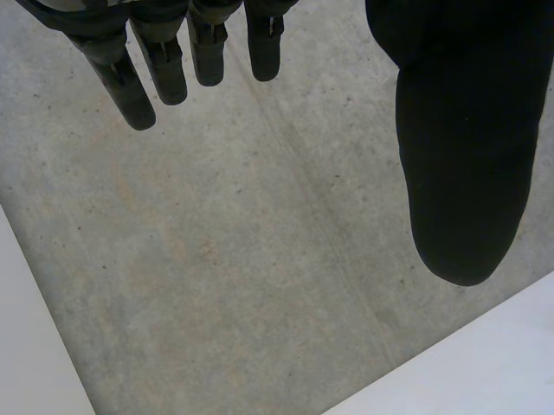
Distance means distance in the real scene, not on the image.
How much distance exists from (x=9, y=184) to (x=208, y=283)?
1.442ft

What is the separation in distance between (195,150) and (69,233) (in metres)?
0.299

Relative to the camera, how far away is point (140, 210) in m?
0.695

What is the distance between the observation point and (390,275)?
0.746 metres

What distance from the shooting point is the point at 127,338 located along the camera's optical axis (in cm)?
66.6

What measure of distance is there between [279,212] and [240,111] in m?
0.236

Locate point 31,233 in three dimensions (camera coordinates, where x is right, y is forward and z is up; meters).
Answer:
(-0.486, 0.664, -0.045)

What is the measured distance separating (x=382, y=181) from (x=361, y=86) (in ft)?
0.741

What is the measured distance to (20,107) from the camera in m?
0.684

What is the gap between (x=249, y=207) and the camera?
723mm

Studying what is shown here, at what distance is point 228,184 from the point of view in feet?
2.372

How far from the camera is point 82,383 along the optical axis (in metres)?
0.647

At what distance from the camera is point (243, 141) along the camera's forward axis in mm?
737

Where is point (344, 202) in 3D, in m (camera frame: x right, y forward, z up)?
(0.146, 0.751, 0.017)

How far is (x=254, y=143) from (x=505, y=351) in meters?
0.638

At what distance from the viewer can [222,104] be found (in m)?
0.740

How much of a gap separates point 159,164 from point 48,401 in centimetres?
45.3

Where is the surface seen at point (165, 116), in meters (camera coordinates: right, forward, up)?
(-0.239, 0.722, 0.201)
